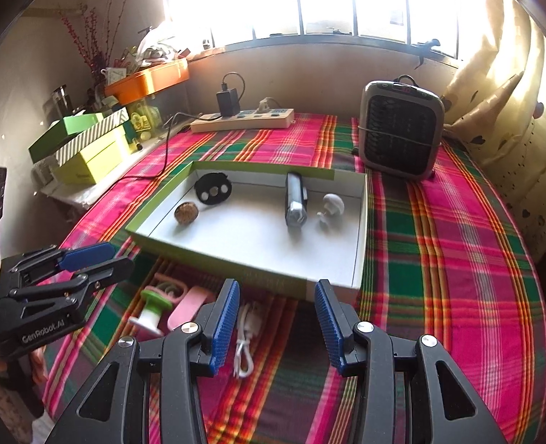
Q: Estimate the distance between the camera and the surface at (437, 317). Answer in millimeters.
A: 141 mm
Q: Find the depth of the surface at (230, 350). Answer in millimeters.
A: 150 mm
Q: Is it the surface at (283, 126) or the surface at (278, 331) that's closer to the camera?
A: The surface at (278, 331)
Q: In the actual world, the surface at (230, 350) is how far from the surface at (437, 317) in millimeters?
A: 178 mm
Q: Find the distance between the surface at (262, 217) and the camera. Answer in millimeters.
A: 251 mm
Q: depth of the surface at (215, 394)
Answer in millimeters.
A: 123 mm
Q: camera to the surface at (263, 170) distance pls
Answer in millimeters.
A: 279 mm
